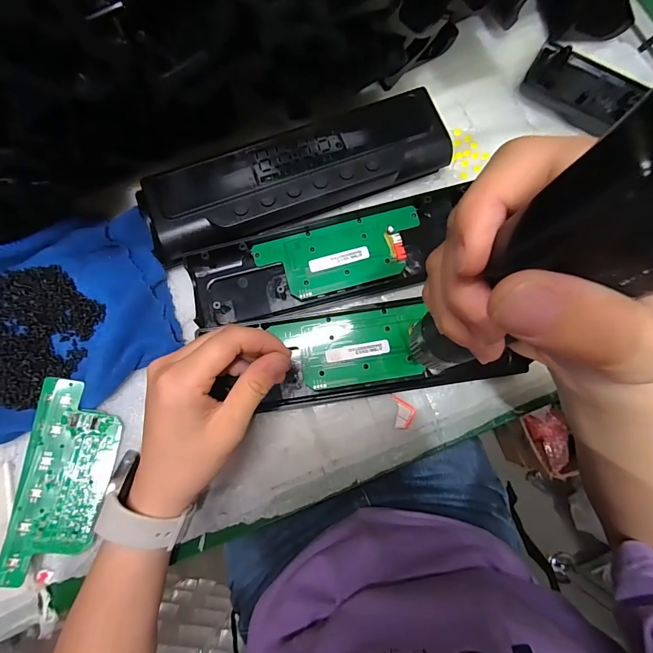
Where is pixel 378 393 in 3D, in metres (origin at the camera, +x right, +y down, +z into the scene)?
(0.039, 0.051, 0.289)

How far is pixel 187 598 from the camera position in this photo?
832 mm

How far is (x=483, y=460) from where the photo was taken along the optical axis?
488mm

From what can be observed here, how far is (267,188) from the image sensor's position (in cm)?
28.4

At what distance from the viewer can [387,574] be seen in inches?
13.30

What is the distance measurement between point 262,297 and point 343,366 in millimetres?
87

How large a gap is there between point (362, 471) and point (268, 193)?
0.742 ft

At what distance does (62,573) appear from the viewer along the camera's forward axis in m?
0.267

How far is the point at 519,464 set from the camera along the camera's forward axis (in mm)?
571

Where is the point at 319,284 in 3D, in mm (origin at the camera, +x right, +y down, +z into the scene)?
(-6, -34, 295)

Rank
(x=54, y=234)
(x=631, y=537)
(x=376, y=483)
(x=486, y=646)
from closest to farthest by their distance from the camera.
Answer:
(x=486, y=646), (x=631, y=537), (x=54, y=234), (x=376, y=483)

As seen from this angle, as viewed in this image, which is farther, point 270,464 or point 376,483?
point 376,483

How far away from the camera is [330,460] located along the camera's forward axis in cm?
28.3

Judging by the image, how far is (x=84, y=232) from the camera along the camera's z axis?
297mm

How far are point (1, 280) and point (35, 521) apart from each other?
0.190 m

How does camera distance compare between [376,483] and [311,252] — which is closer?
[311,252]

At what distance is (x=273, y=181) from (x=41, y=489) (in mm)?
284

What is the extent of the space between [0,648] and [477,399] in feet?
1.929

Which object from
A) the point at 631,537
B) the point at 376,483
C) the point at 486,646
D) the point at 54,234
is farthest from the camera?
the point at 376,483

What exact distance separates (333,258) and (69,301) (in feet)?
0.711

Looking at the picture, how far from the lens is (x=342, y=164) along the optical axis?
288 millimetres

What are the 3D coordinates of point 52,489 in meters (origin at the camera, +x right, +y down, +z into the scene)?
(-0.198, 0.117, 0.259)

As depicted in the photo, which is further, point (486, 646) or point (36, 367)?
point (36, 367)
